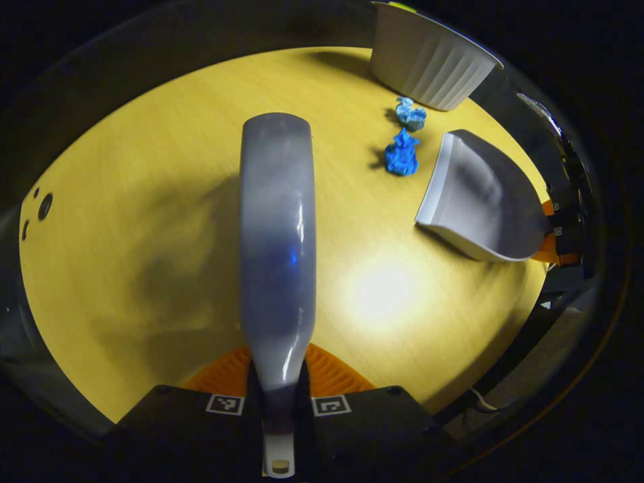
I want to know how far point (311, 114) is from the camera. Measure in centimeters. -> Around 21 cm
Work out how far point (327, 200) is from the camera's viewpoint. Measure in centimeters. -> Around 19 cm
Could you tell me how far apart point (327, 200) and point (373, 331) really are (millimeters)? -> Around 136 mm
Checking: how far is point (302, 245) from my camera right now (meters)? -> Around 0.09 m
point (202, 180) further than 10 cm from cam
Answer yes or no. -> Yes
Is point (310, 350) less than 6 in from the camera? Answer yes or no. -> Yes
